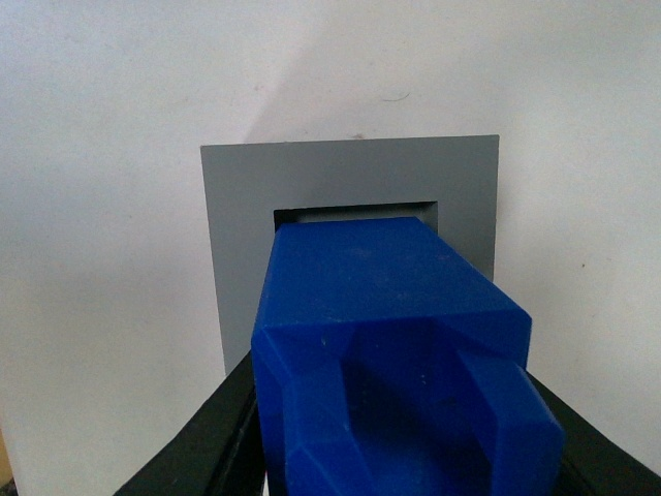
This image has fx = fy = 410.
Find the depth of pixel (511, 219). Answer in cm. 22.0
Find the depth of pixel (586, 296). Answer in cm. 23.4
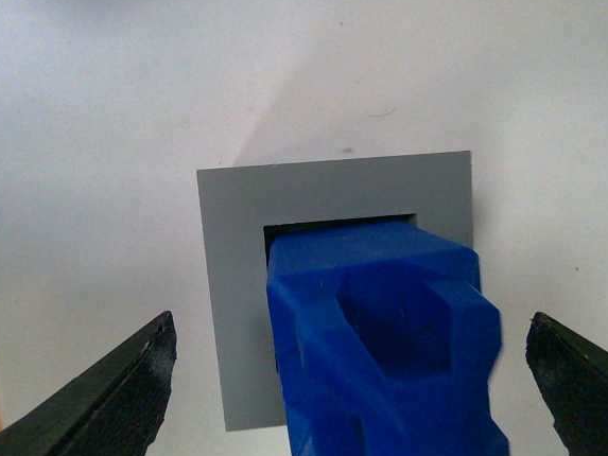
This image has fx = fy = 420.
Find the depth of pixel (101, 151). Answer in cm. 21.0
Find the depth of pixel (365, 181). Answer in cm. 13.3
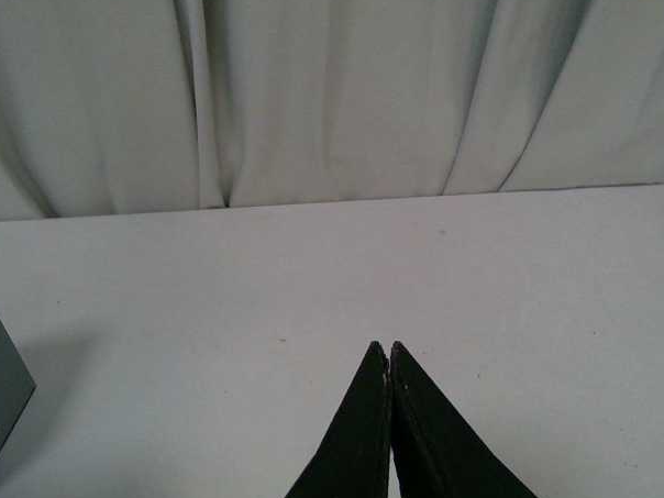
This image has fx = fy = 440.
Find the depth of pixel (440, 164). Answer in cm. 56.9
Find the depth of pixel (410, 299). Answer in cm. 41.3
